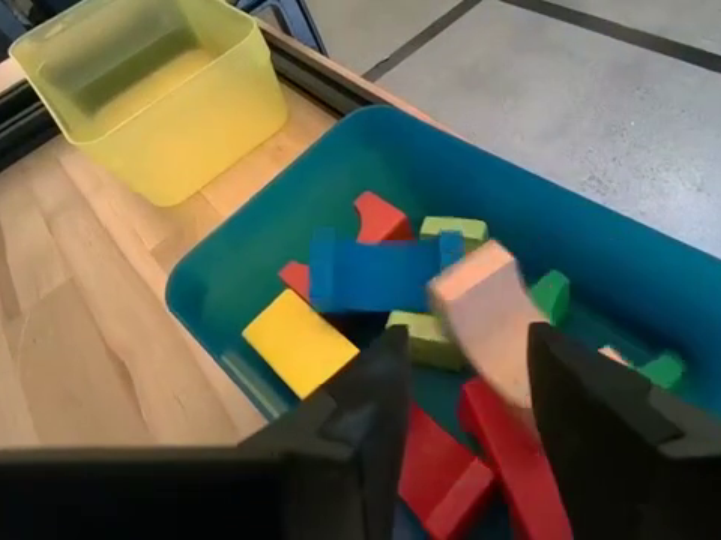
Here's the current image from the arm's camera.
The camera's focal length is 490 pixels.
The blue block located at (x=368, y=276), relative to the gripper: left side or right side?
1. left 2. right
1
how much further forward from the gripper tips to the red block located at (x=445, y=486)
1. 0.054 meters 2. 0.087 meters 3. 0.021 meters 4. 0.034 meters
4
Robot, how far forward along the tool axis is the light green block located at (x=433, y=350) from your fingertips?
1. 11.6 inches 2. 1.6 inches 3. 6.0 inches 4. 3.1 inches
4
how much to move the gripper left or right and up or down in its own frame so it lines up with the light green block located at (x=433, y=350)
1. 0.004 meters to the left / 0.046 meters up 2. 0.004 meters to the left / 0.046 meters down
2
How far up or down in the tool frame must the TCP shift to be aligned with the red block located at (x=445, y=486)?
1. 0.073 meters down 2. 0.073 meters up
1
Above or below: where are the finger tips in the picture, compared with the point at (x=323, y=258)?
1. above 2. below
2
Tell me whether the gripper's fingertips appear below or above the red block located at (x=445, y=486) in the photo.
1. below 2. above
2
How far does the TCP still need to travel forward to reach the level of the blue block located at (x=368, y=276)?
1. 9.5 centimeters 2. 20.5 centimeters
1
